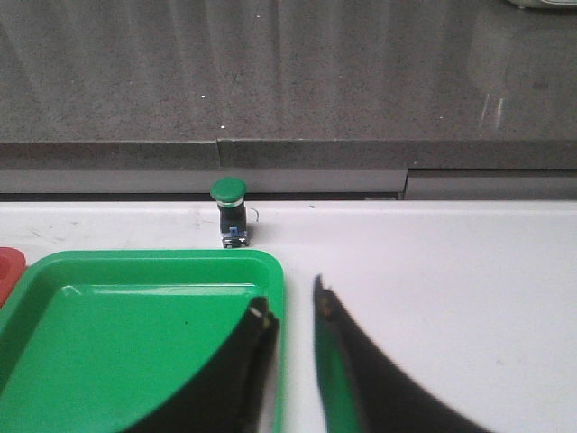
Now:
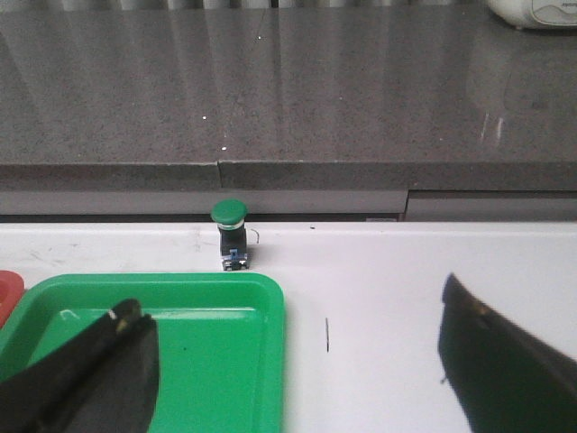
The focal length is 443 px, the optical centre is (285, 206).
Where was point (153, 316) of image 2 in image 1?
[155, 291]
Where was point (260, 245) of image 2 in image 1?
[259, 224]
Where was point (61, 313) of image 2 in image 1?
[63, 289]
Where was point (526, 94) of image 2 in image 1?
[526, 73]
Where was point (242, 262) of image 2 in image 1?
[241, 240]
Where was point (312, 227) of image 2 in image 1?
[311, 206]
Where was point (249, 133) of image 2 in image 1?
[248, 111]
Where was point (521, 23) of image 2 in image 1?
[525, 2]
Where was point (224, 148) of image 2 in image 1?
[222, 126]
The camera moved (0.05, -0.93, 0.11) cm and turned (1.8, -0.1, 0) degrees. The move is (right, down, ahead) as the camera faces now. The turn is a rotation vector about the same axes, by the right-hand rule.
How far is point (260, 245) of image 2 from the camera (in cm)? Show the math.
In image 1: (259, 224)
Lens distortion: small
Without the rotation = (259, 224) rotated by (-1.8, 0.1, 0) degrees = (260, 238)
Parallax in y = 238 - 245 = -7 px, too small to triangulate
Depth ~ 53.6 cm
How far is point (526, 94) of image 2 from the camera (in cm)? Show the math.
In image 1: (526, 73)
Lens distortion: small
Without the rotation = (526, 73) rotated by (-1.8, 0.1, 0) degrees = (525, 88)
Parallax in y = 88 - 94 = -6 px, too small to triangulate
Depth ~ 62.4 cm
